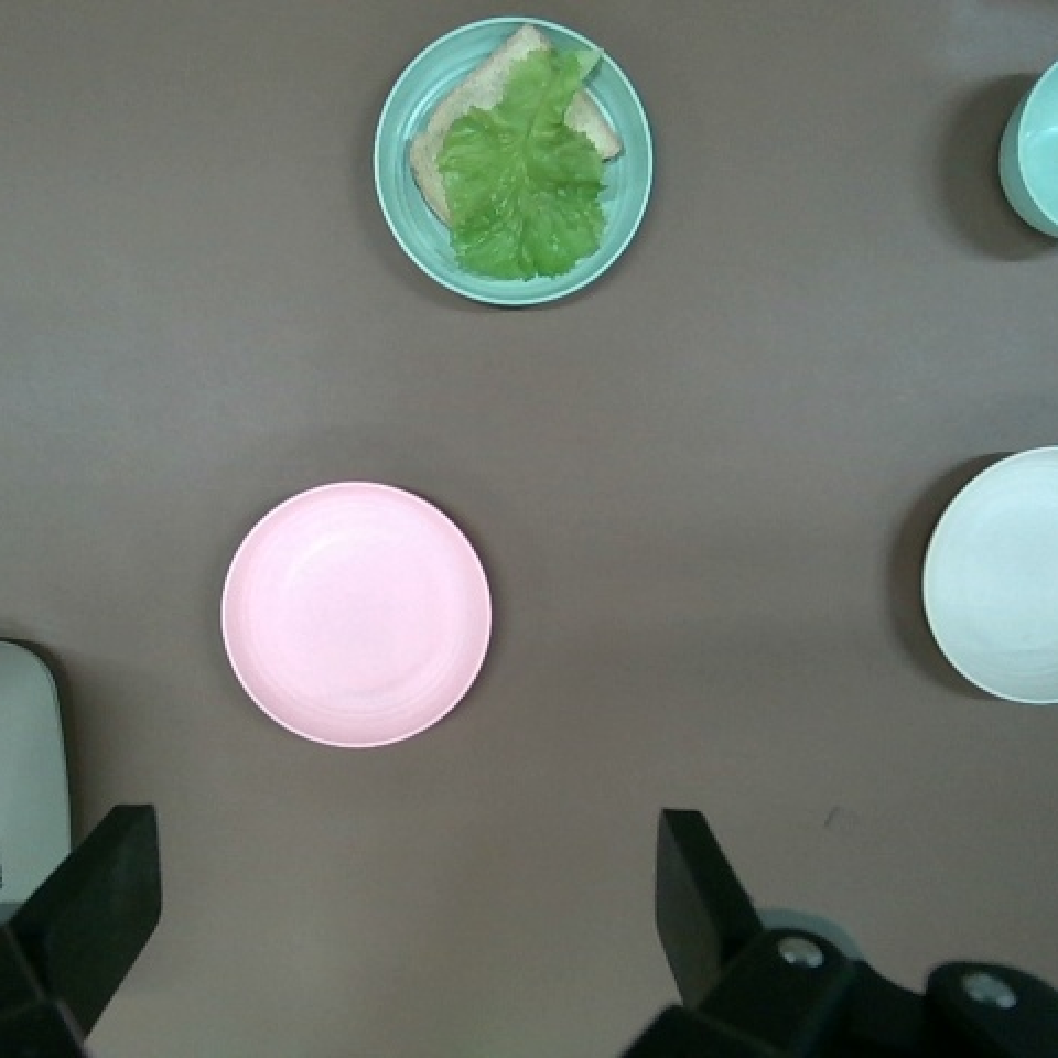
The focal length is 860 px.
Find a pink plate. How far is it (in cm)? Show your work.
Location: (355, 616)
Endpoints: (221, 616), (492, 616)
Span in pixels = 492 - 221 = 271 px
Actual span ~ 20.2 cm
Distance from the camera = focal length * actual span / span in pixels = 860 * 20.2 / 271 = 64.1 cm
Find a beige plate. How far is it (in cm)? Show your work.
Location: (1048, 574)
Endpoints: (1040, 448), (1040, 704)
Span in pixels = 704 - 448 = 256 px
Actual span ~ 19.8 cm
Distance from the camera = focal length * actual span / span in pixels = 860 * 19.8 / 256 = 66.5 cm
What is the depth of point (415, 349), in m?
0.644
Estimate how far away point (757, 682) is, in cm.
67.6
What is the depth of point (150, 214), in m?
0.628
